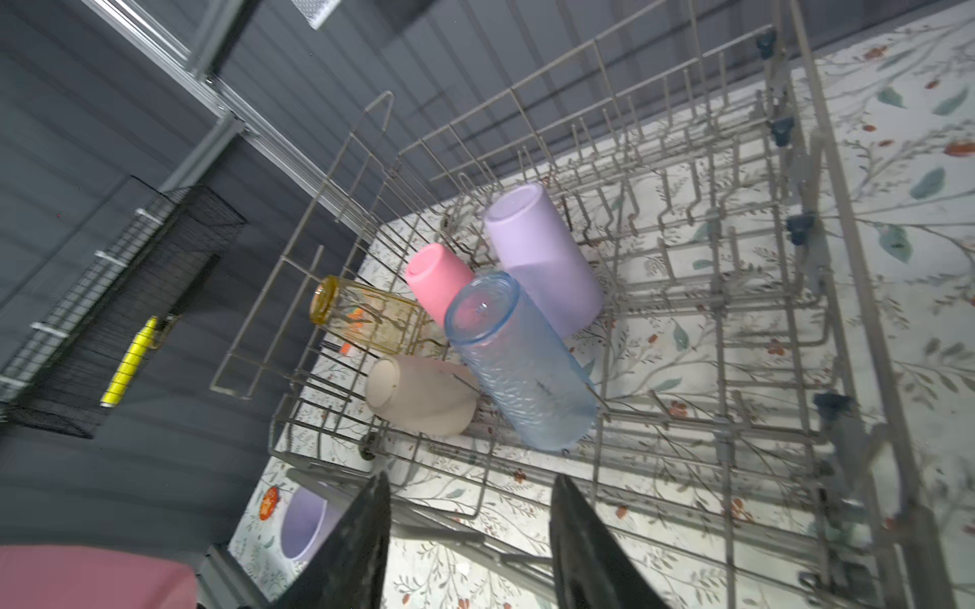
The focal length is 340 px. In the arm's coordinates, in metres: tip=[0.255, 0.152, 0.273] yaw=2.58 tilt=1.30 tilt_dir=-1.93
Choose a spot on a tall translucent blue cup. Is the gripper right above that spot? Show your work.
Tall translucent blue cup: pixel (502, 337)
Spot straight below the gripper: (680, 583)
Error right in the image ~ -0.029 m
Error up in the image ~ 0.113 m
Image right, in the arm's axes = (cos(yaw), sin(yaw)) = (cos(2.58), sin(2.58)) = (-0.846, 0.533)
Image up, in the arm's axes = (-sin(yaw), cos(yaw)) = (-0.533, -0.846)
Move = error right * image right + error up * image up = -0.029 * (-0.846, 0.533) + 0.113 * (-0.533, -0.846) = (-0.036, -0.111) m
Goal = tip + move = (0.255, 0.152) + (-0.036, -0.111) = (0.219, 0.041) m
Length of the move = sqrt((-0.036)**2 + (-0.111)**2) = 0.117 m
Lined up (within 0.02 m)? 0.117 >= 0.02, so no
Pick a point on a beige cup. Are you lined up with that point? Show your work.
Beige cup: pixel (421, 392)
Spot straight below the gripper: (680, 583)
Error right in the image ~ -0.151 m
Error up in the image ~ 0.139 m
Image right, in the arm's axes = (cos(yaw), sin(yaw)) = (cos(2.58), sin(2.58)) = (-0.846, 0.533)
Image up, in the arm's axes = (-sin(yaw), cos(yaw)) = (-0.533, -0.846)
Move = error right * image right + error up * image up = -0.151 * (-0.846, 0.533) + 0.139 * (-0.533, -0.846) = (0.054, -0.198) m
Goal = tip + move = (0.255, 0.152) + (0.054, -0.198) = (0.309, -0.046) m
Length of the move = sqrt(0.054**2 + (-0.198)**2) = 0.205 m
Lined up (within 0.02 m)? 0.205 >= 0.02, so no
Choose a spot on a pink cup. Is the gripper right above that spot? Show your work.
Pink cup: pixel (438, 273)
Spot straight below the gripper: (680, 583)
Error right in the image ~ -0.118 m
Error up in the image ~ 0.254 m
Image right, in the arm's axes = (cos(yaw), sin(yaw)) = (cos(2.58), sin(2.58)) = (-0.846, 0.533)
Image up, in the arm's axes = (-sin(yaw), cos(yaw)) = (-0.533, -0.846)
Move = error right * image right + error up * image up = -0.118 * (-0.846, 0.533) + 0.254 * (-0.533, -0.846) = (-0.036, -0.278) m
Goal = tip + move = (0.255, 0.152) + (-0.036, -0.278) = (0.219, -0.126) m
Length of the move = sqrt((-0.036)**2 + (-0.278)**2) = 0.280 m
Lined up (within 0.02 m)? 0.280 >= 0.02, so no
